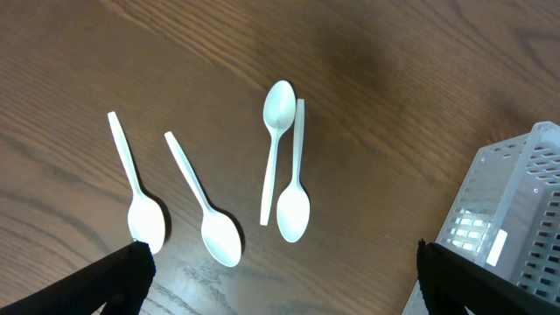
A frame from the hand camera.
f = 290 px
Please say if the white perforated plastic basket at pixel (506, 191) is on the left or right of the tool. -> right
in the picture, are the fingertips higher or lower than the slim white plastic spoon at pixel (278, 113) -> lower
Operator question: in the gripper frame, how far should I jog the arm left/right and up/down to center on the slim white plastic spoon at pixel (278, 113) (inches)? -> left: 0.1 inches, then down: 1.1 inches
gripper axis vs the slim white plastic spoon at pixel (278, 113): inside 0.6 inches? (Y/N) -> N
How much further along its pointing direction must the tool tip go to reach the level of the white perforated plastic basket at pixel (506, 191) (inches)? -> approx. 5.9 inches
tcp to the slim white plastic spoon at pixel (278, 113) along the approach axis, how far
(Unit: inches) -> approx. 9.9 inches
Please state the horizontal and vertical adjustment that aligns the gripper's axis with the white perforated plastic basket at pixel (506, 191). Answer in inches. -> right: 8.2 inches, then down: 2.7 inches
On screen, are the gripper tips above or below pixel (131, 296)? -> above
